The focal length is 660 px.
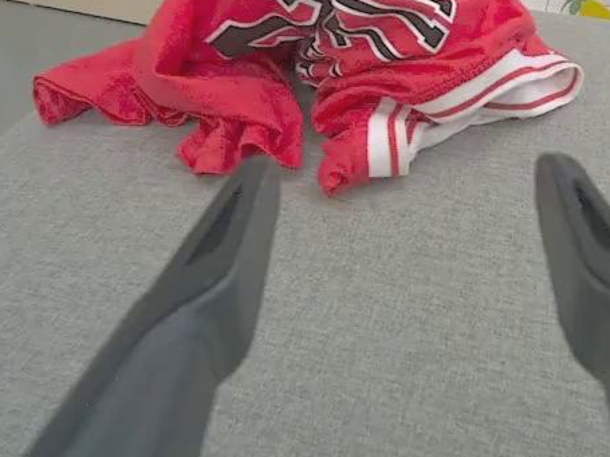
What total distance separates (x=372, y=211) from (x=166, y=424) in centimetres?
22.5

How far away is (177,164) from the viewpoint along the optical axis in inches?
12.94

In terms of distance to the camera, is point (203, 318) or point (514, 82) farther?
point (514, 82)

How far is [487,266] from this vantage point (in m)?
0.262

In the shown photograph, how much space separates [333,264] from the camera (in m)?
0.270

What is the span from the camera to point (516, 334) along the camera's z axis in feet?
0.786

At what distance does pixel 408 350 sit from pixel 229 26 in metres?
0.167

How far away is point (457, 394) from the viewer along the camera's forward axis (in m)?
0.227

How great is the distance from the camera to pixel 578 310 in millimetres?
85

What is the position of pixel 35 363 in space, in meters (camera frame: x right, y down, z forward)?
(-0.095, 0.047, 0.255)

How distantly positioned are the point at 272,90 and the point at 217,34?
3.7 centimetres

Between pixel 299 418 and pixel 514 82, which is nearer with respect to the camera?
pixel 299 418

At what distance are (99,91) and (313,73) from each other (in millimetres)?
119

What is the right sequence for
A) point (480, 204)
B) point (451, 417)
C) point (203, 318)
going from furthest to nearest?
1. point (480, 204)
2. point (451, 417)
3. point (203, 318)

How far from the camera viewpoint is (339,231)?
0.283 metres

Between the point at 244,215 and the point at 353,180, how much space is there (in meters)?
0.194

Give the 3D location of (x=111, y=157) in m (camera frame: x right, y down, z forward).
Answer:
(-0.097, -0.037, 0.343)

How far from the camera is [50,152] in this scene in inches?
14.04

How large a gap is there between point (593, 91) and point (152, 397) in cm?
34.9

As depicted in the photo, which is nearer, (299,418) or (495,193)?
(299,418)

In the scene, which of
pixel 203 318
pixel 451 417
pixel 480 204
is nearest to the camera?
pixel 203 318

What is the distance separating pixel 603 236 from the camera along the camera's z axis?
8.7 cm

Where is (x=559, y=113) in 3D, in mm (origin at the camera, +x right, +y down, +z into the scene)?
(139, -62, 336)
